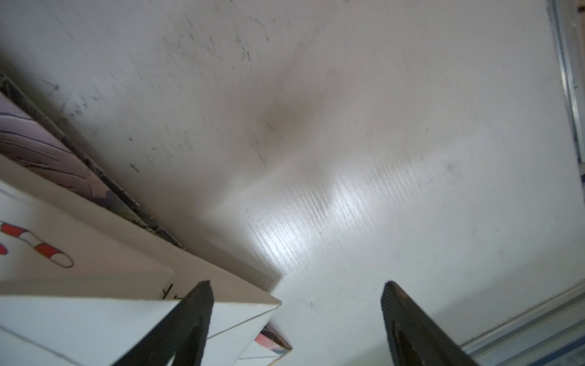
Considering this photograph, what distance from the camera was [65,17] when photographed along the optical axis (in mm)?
108

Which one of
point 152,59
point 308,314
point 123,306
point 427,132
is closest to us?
point 123,306

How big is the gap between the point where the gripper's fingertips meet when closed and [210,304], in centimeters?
4.2

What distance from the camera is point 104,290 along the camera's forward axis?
0.087 m

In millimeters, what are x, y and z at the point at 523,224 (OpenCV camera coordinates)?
(181, 34, 164)

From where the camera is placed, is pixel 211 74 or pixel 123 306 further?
pixel 211 74

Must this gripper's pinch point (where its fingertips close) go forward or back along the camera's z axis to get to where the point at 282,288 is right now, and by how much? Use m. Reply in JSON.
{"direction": "forward", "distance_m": 0.062}

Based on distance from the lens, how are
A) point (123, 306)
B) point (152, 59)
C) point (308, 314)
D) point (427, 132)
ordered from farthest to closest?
1. point (308, 314)
2. point (427, 132)
3. point (152, 59)
4. point (123, 306)

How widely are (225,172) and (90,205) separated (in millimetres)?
72

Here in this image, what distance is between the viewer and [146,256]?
0.351ft

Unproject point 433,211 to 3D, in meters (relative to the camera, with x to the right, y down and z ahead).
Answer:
(0.102, 0.023, 0.154)

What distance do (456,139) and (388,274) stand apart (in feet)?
0.347

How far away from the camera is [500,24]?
0.428 ft

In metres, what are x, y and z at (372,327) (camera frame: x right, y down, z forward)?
(0.064, 0.117, 0.173)

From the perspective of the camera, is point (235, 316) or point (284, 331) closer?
point (235, 316)

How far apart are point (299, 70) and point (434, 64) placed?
88mm

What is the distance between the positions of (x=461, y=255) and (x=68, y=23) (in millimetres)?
293

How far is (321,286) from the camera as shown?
0.160 metres

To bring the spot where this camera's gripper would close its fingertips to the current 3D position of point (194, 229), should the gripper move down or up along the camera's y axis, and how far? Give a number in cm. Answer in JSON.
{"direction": "up", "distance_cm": 1.9}

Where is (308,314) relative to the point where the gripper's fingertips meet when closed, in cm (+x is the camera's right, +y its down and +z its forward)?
(0.8, 5.1, 6.9)

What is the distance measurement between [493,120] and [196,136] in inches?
7.91

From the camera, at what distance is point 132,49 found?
11.4 cm

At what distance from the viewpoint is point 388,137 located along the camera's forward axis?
13.9 centimetres

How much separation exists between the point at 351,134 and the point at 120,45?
142 millimetres

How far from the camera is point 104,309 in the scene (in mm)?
87

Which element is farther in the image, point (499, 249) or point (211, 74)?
point (499, 249)

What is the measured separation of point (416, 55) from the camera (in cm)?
12.9
